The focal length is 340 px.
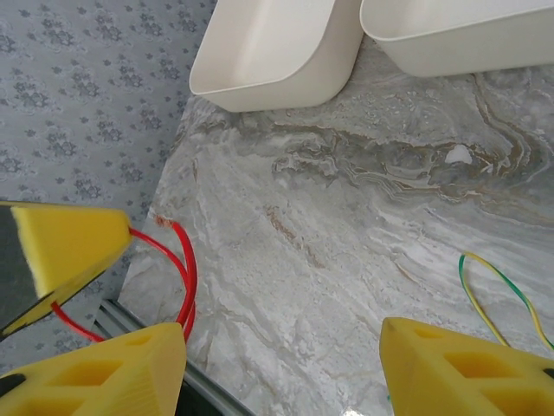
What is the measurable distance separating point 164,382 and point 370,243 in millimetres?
268

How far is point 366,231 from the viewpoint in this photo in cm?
32.7

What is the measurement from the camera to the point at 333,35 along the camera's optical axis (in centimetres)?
34.5

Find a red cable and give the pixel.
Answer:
[191,281]

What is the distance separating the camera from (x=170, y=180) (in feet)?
2.028

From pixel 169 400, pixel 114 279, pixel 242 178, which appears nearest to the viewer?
pixel 169 400

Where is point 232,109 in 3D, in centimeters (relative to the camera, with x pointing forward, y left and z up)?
(50.5, 6.8, 14.8)

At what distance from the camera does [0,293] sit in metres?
0.122

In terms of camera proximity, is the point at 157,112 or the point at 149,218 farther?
the point at 157,112

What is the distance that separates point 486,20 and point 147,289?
55.5 centimetres

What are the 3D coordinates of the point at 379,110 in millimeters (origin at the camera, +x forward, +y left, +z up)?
(359, -108, 104)

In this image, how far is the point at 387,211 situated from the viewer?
0.320 meters

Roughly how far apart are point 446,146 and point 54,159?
605 millimetres

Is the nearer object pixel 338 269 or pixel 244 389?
pixel 338 269

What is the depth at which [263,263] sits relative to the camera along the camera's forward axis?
405 mm

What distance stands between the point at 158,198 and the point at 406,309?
19.30 inches

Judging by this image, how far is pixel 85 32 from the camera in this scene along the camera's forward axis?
590 millimetres

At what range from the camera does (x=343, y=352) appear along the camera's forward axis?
1.007ft
